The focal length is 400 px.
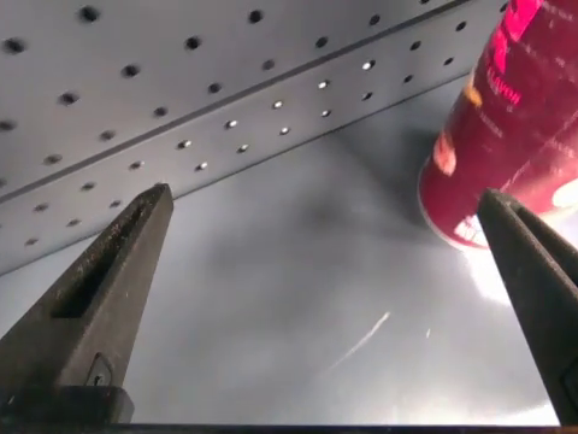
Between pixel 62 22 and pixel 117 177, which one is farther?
pixel 117 177

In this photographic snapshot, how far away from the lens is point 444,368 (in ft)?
0.557

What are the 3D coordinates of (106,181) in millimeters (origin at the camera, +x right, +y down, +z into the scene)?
(-81, -16, 180)

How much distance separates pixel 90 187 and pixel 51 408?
13.4 cm

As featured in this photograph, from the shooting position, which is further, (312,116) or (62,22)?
(312,116)

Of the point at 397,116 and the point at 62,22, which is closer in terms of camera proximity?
the point at 62,22

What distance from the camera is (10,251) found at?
193mm

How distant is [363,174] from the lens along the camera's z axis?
207 millimetres

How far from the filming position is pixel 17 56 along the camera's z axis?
0.116 m

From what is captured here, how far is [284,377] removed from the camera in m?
0.175

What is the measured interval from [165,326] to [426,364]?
0.391ft

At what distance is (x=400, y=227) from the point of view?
0.194m

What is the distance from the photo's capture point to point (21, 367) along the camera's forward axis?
0.067 m

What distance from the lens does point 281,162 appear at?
21.3 centimetres

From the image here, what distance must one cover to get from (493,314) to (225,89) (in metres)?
0.150

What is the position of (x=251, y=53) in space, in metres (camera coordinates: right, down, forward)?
(-0.014, -0.062, 0.153)

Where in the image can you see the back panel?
[89, 98]

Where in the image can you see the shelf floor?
(306,300)

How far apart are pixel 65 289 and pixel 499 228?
109mm
